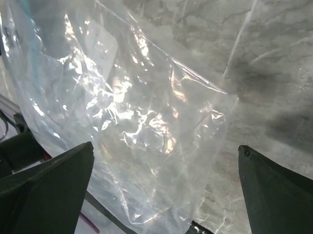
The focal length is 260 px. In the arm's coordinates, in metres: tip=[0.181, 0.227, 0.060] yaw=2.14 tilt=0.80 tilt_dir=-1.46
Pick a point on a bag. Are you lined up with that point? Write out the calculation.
Bag: pixel (114, 112)
Where the gripper would land if lowered straight down: (215, 116)
Gap right in the picture: about -0.120 m
Gap up in the picture: about -0.043 m
Picture right, in the arm's axes = (cos(yaw), sin(yaw)) = (cos(2.14), sin(2.14)) = (-0.539, 0.842)
Picture up, in the arm's axes = (-sin(yaw), cos(yaw)) = (-0.842, -0.539)
Move = gap right * picture right + gap up * picture up = -0.120 * (-0.539, 0.842) + (-0.043) * (-0.842, -0.539) = (0.101, -0.078) m
New position = tip + move = (0.181, 0.227) + (0.101, -0.078) = (0.282, 0.149) m
Length of the move = sqrt(0.101^2 + (-0.078)^2) = 0.128 m
Lined up (within 0.02 m)? 0.128 >= 0.02, so no
